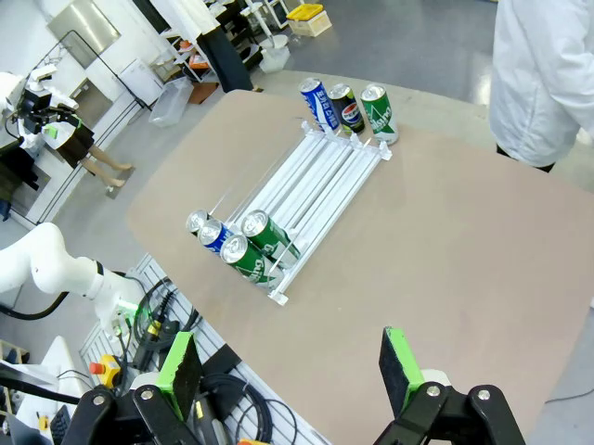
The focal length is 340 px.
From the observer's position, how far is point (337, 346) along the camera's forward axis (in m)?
0.527

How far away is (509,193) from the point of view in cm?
52.3

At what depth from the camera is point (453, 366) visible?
1.425ft

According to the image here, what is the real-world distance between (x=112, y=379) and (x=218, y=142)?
791 millimetres

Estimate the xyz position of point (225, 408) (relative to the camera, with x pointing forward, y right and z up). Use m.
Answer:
(0.688, -0.164, -0.412)

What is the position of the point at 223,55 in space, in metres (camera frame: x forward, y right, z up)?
(2.193, -0.542, 1.273)

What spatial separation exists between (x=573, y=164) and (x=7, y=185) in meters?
5.461

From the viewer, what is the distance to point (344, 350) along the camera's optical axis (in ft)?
1.701

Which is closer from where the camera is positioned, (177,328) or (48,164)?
(177,328)

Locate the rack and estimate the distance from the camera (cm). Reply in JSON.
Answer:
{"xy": [316, 184], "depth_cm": 71.2}

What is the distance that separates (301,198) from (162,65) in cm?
400.7

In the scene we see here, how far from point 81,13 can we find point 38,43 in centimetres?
65.3

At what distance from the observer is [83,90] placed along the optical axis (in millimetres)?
3427

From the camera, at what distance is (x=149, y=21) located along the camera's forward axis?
137.70 inches

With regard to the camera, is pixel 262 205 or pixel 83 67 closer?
pixel 262 205

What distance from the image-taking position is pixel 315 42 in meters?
2.924

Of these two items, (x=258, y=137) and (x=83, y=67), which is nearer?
(x=258, y=137)

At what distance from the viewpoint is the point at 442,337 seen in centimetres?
46.4
